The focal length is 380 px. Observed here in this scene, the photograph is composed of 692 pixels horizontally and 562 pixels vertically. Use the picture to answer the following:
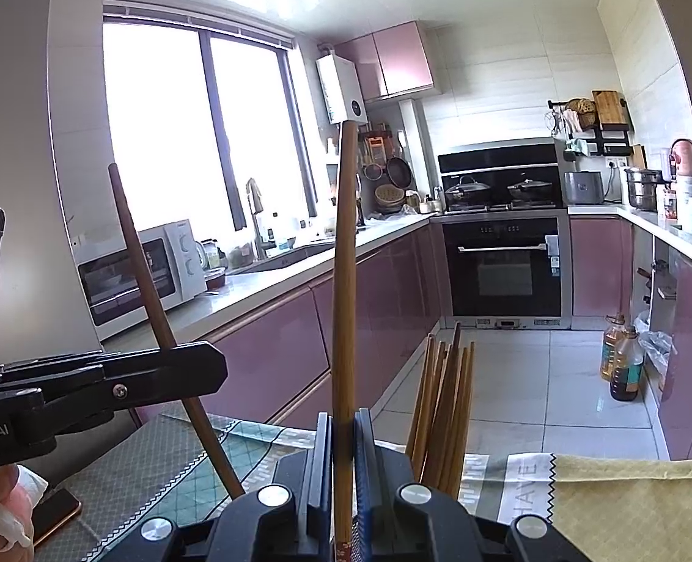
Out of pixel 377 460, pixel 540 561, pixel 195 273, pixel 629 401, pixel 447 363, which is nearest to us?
pixel 540 561

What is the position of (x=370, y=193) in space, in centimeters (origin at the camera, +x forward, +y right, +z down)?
(280.2, 18.3, -66.4)

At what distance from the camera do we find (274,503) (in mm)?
70

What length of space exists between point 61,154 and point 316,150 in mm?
1711

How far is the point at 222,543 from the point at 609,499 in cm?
35.6

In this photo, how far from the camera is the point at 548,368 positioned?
1786mm

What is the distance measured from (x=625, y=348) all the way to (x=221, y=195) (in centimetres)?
209.9

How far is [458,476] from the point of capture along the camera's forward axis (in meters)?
0.196

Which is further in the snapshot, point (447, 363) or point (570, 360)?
point (570, 360)

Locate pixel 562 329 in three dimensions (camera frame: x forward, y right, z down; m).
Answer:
(2.162, 1.421, 0.277)

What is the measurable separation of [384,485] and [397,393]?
187.7 centimetres

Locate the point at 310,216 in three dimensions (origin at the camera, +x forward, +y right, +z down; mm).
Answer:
(2566, -240, -448)

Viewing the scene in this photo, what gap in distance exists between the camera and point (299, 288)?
1227 mm

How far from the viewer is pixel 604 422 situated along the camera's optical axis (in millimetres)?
1249

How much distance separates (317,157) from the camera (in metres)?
2.456

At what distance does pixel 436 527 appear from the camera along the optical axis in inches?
2.43

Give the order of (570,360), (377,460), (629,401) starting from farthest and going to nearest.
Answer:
(570,360) → (629,401) → (377,460)

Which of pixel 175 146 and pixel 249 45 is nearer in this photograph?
pixel 175 146

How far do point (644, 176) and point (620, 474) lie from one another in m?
1.912

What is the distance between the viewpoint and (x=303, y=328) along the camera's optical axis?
1223mm

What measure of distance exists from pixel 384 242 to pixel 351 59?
69.09 inches

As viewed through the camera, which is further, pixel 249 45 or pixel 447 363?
pixel 249 45

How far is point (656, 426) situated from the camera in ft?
3.488
